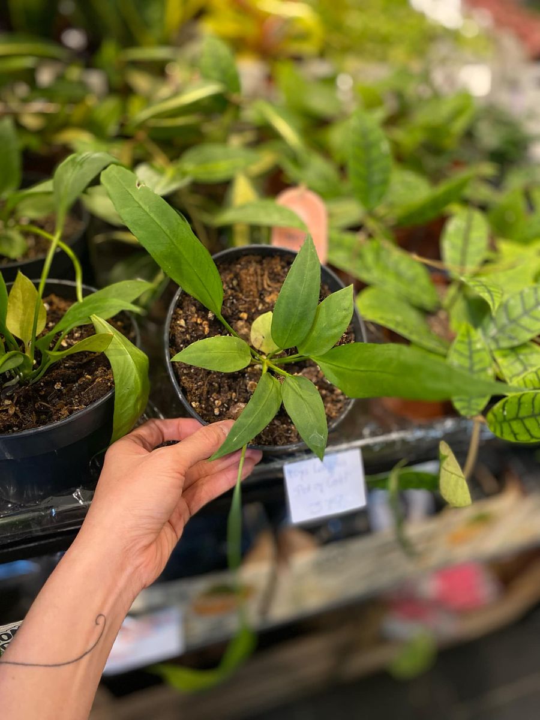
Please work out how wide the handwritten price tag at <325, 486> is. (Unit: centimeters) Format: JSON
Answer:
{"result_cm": 5.4}
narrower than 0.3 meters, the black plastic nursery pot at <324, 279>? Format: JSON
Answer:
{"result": true}
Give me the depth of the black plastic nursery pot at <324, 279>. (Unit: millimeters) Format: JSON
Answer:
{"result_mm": 489}
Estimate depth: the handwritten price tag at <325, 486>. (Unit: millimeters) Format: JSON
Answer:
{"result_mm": 506}
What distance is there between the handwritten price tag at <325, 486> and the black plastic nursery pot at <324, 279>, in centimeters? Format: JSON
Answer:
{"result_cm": 13.9}
